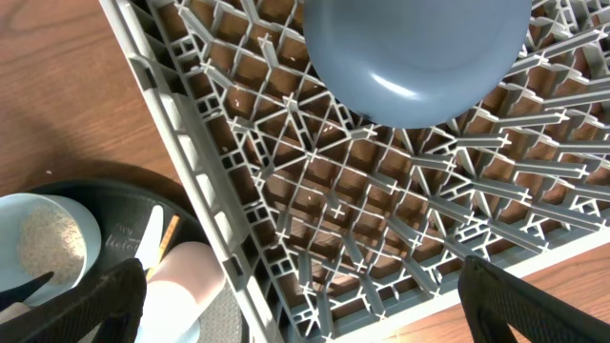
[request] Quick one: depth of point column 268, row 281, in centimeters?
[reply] Approximately 35 centimeters.
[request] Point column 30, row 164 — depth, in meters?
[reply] Close to 0.36 meters.
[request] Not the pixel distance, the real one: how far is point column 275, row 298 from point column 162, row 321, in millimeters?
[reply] approx 126 millimeters
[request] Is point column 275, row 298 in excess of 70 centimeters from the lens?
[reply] No.
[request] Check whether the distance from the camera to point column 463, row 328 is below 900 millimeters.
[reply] Yes.
